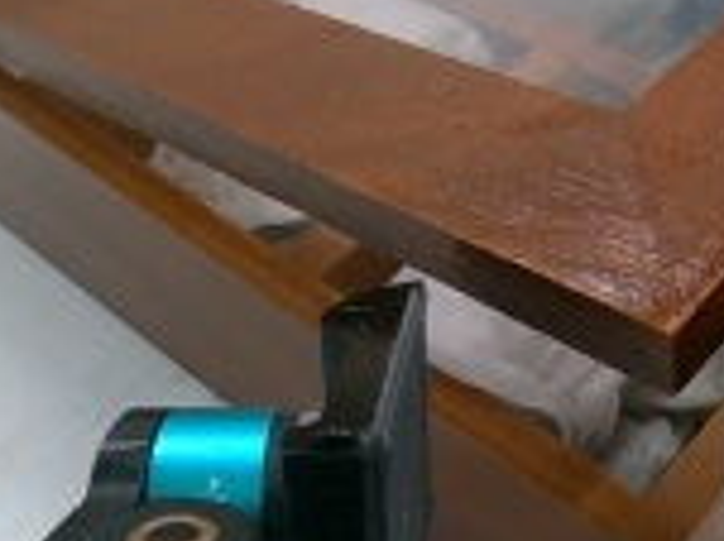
How far does the lid at [438, 146] lie from the point of view of this shot? Reply in plain English. Along the camera's viewing axis, the lid at [438, 146] is 10.0 cm out.
Need to know if point [83, 404] is further from the camera than point [127, 241]. yes
Can you estimate how far point [141, 45] is from the lid at [438, 146]? Reply in plain English. The real-world distance between the lid at [438, 146] and point [141, 45] is approximately 5.4 cm.
